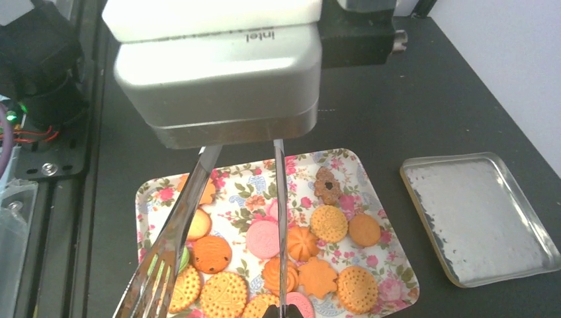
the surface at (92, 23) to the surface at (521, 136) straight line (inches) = 31
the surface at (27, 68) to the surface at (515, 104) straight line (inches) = 30
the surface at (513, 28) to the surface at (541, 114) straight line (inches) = 7
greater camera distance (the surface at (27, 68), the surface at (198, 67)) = surface at (27, 68)
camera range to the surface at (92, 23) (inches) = 19
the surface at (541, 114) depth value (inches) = 20
